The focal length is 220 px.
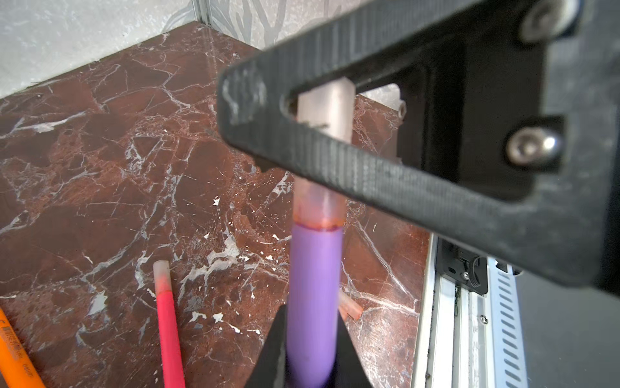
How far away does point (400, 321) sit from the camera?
270mm

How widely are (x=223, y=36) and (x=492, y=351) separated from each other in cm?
78.6

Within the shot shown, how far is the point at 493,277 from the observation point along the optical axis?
0.320m

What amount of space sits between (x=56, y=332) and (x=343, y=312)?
0.957 ft

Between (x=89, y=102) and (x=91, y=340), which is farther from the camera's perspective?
(x=89, y=102)

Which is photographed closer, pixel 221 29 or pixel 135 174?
pixel 135 174

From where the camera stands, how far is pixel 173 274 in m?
0.256

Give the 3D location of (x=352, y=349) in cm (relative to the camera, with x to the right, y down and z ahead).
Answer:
(1.3, 4.3, 6.3)

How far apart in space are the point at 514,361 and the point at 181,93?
2.122ft

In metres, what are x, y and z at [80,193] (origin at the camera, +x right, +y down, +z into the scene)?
(-0.304, 0.001, 0.289)

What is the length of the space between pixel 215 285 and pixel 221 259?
0.095ft

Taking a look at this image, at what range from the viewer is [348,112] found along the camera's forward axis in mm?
52

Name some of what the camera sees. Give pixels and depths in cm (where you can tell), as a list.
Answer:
- pen cap [320, 201]
- marble floor [100, 151]: 32.9 cm

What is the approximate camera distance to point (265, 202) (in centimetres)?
32.8

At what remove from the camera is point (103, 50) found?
473 millimetres

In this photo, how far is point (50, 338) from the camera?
20.8cm

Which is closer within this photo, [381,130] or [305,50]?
[305,50]

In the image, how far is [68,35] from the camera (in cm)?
42.1
